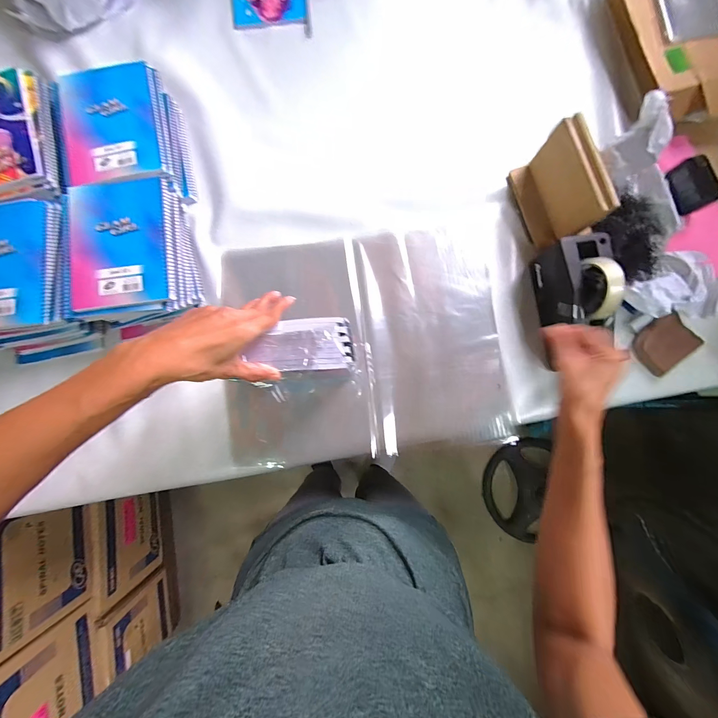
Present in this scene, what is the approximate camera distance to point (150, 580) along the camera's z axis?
110.0 cm

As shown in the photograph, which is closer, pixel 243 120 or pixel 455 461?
pixel 243 120

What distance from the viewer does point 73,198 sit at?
0.471 meters

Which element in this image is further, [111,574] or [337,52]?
[111,574]

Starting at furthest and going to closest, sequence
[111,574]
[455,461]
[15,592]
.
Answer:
1. [455,461]
2. [111,574]
3. [15,592]

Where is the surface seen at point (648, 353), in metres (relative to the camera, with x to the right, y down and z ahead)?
(0.489, -0.010, 0.515)

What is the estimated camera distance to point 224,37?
0.621 m

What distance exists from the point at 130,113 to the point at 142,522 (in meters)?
1.238

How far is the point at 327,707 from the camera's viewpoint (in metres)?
0.174

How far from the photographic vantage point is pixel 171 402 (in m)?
0.520

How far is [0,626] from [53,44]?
1226mm

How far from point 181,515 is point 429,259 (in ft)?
5.019

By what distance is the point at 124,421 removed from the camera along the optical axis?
0.528m

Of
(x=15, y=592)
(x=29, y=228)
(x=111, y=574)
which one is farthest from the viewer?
(x=111, y=574)

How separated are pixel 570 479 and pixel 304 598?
0.282 metres

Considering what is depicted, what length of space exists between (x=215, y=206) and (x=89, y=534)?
1.007 m

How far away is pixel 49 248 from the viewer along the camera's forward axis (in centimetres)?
48.0

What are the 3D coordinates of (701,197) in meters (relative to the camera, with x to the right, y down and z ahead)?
(0.597, -0.282, 0.531)

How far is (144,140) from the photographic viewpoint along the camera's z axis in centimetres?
49.4

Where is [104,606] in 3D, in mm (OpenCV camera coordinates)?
(-759, 738, 910)

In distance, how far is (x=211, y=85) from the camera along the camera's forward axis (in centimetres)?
60.6

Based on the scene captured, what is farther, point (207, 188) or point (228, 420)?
point (207, 188)

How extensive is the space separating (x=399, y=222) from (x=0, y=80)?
70.2cm
